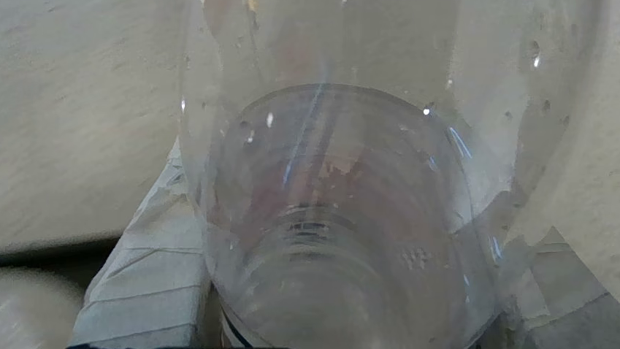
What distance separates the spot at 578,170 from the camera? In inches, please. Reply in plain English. Its depth is about 8.8in.
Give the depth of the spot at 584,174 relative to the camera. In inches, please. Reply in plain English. 8.7in or so.
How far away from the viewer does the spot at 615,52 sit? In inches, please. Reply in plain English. The camera is 10.0in from the spot at 615,52.
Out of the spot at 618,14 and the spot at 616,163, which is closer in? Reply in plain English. Pretty sure it's the spot at 616,163.
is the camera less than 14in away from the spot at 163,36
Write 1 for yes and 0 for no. 1
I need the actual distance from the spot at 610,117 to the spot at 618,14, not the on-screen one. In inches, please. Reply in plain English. Close to 2.8in.
